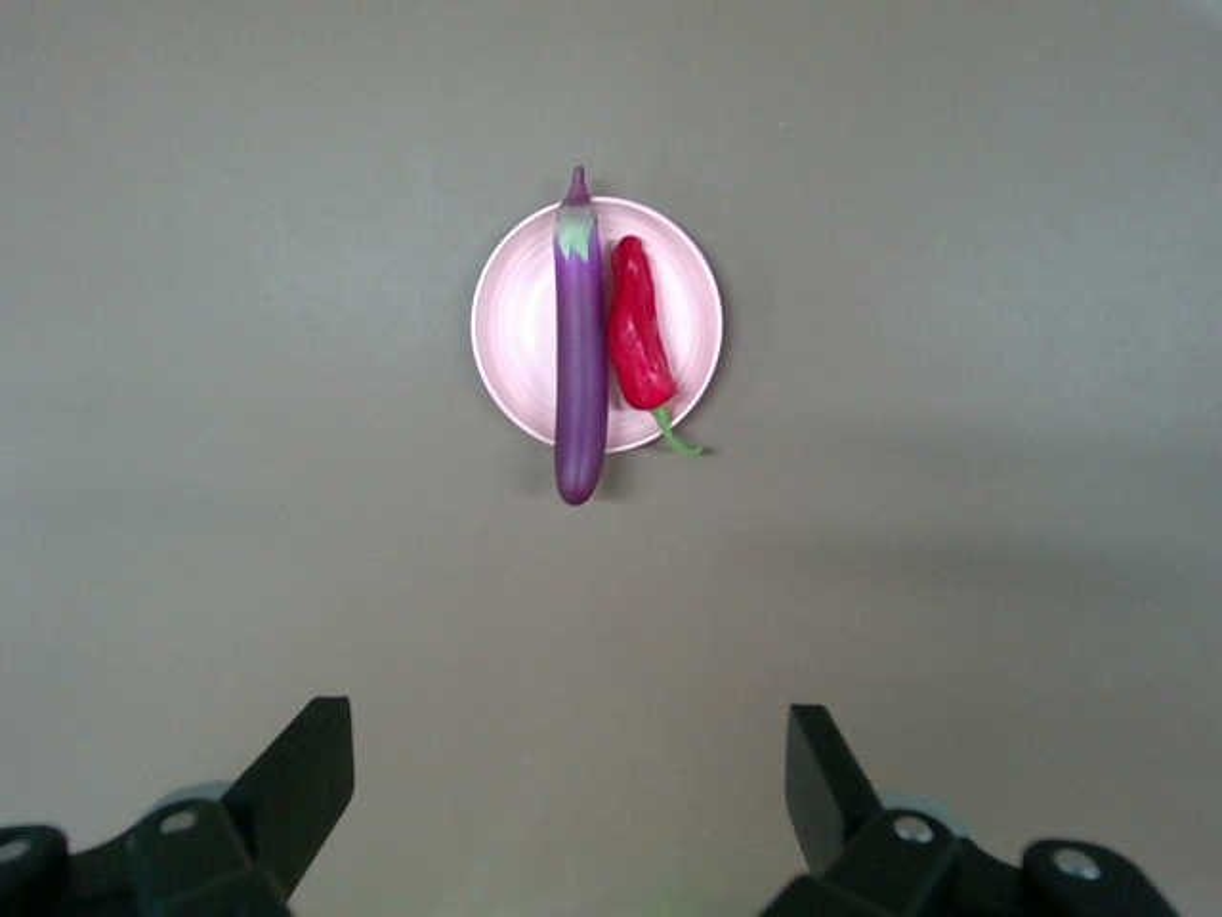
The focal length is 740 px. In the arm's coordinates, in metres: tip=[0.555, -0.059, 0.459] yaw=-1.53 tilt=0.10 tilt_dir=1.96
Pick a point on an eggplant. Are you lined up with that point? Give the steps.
Eggplant: pixel (581, 354)
Going straight down, the gripper lands at: (654, 474)
Offset right in the image ≈ -0.051 m
Offset up in the image ≈ 0.098 m
Image right, in the arm's axes = (cos(yaw), sin(yaw)) = (cos(-1.53), sin(-1.53)) = (0.041, -0.999)
Image up, in the arm's axes = (-sin(yaw), cos(yaw)) = (0.999, 0.041)
Move = offset right × image right + offset up × image up = -0.051 × (0.041, -0.999) + 0.098 × (0.999, 0.041) = (0.096, 0.055) m
Target = tip + move = (0.555, -0.059) + (0.096, 0.055) = (0.651, -0.004) m
Length of the move = √(0.096² + 0.055²) = 0.111 m
Lined up (within 0.02 m)? 0.111 ≥ 0.02, so no
